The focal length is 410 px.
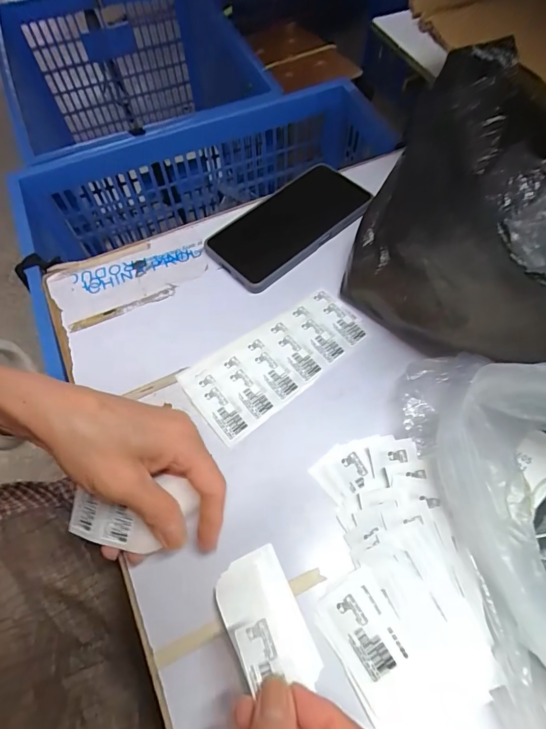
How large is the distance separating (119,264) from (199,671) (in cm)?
33.0

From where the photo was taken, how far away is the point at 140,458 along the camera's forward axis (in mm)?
227

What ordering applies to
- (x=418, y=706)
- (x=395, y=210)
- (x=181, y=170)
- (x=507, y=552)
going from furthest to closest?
(x=181, y=170), (x=395, y=210), (x=418, y=706), (x=507, y=552)

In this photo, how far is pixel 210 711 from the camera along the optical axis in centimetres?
23.5

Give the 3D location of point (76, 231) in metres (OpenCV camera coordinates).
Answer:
(-0.500, -0.337, 1.030)

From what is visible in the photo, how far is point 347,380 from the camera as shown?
329mm

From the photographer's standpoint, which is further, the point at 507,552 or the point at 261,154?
the point at 261,154

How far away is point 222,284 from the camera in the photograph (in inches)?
15.34

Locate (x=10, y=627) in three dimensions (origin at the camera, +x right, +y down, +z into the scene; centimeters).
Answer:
(-16.8, 16.8, 25.9)

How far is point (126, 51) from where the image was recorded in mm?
1384

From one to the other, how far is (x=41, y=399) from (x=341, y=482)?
0.654 ft

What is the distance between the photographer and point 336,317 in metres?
0.354

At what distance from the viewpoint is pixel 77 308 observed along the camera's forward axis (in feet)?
1.201

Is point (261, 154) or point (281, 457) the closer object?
point (281, 457)

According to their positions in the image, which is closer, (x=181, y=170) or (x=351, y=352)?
(x=351, y=352)

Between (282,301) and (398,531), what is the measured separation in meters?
0.238

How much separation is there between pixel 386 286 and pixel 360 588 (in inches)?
8.53

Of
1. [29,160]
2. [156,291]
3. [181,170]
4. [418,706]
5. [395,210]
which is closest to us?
[418,706]

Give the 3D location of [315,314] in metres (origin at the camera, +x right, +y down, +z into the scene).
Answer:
(0.037, -0.044, 0.356)

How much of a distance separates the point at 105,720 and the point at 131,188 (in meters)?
1.036

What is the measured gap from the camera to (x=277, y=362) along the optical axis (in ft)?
1.103

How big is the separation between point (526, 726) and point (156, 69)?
1.847 metres

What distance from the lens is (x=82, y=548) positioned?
31.8 cm
